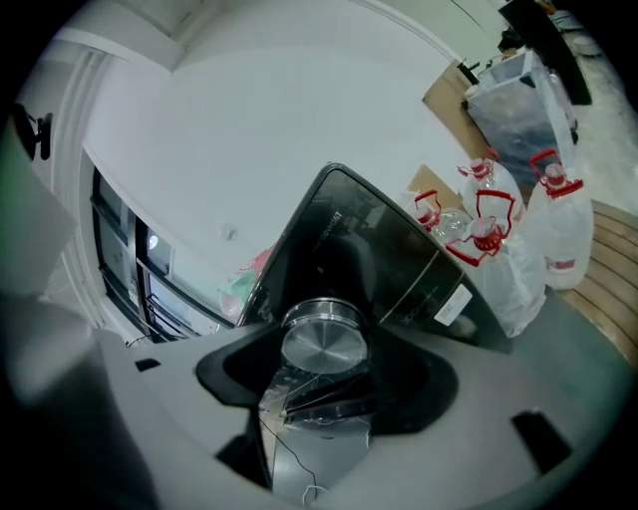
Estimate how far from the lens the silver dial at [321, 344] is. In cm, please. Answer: 8.8
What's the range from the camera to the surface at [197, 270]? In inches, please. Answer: 51.9
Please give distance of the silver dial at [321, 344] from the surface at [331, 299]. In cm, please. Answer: 3.0
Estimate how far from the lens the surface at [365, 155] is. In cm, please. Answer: 69.9
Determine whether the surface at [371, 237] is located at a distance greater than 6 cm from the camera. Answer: yep
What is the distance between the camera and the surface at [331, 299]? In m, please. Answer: 0.097
